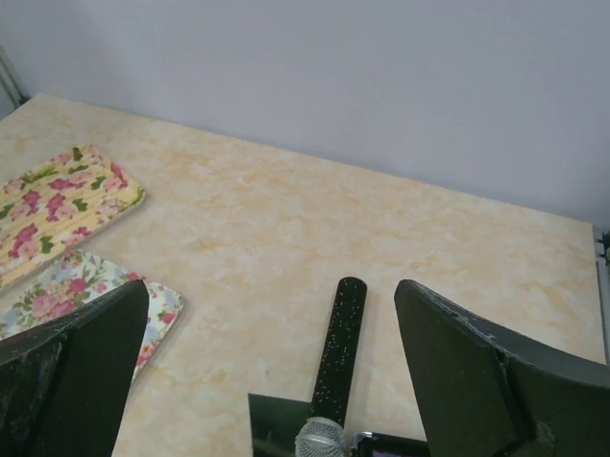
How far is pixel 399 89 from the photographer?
2.059 ft

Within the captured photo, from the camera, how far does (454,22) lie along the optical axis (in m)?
0.538

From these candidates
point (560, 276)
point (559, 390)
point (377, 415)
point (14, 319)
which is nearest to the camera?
point (559, 390)

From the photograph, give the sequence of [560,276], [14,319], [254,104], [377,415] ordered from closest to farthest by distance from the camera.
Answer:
[377,415]
[14,319]
[560,276]
[254,104]

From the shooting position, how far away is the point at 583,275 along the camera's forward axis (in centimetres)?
60.2

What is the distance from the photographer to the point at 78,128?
809mm

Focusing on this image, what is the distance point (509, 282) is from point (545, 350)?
555mm

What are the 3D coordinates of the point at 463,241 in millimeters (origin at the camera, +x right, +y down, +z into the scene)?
(237, 20, 637)

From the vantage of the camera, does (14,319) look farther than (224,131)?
No

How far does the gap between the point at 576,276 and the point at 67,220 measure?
2.517 ft

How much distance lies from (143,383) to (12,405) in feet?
1.509

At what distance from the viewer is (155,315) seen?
536 millimetres

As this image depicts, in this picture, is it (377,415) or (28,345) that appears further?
(377,415)

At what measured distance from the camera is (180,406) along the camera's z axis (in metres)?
0.465

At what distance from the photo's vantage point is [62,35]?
29.90 inches

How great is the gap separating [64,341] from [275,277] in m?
0.500

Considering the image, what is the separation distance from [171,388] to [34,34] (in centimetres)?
74.5

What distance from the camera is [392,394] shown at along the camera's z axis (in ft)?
1.585

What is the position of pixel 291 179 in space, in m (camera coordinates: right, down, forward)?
(-0.024, -0.085, 0.721)

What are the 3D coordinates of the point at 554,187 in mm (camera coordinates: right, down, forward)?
(385, -63, 660)

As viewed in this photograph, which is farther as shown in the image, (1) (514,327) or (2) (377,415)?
(1) (514,327)

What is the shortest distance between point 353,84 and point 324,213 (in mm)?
204

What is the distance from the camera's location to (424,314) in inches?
4.84
